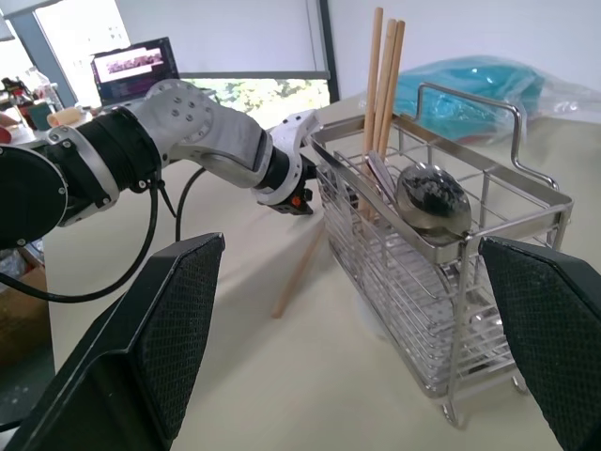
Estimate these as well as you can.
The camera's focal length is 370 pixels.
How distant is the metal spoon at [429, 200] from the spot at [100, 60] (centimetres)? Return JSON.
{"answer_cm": 151.2}
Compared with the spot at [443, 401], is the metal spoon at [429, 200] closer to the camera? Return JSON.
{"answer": true}
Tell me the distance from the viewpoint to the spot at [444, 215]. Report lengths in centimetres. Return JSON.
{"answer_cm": 17.2}
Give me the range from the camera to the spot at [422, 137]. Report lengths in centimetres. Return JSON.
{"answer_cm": 30.0}
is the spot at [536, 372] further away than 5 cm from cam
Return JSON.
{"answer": true}
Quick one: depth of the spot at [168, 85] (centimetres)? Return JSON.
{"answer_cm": 30.0}
